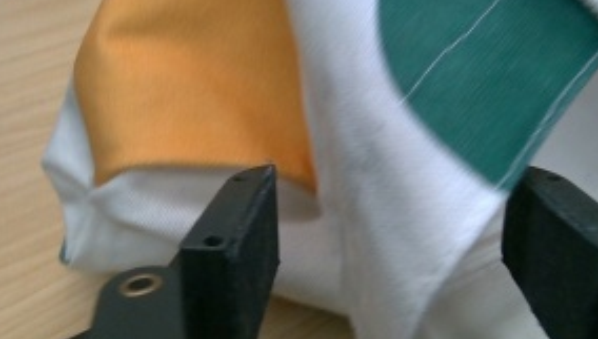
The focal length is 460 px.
- How far from the camera would you say the point at (32, 245) is? Measure in mm.
= 250
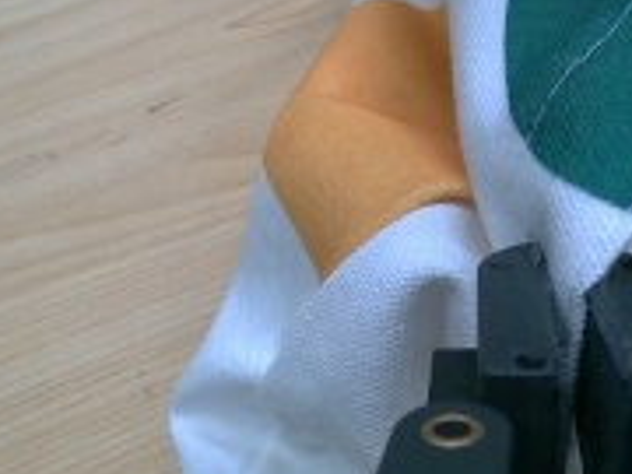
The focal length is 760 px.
- How far from the camera would you say the point at (268, 426) is? Measure in mm.
= 158
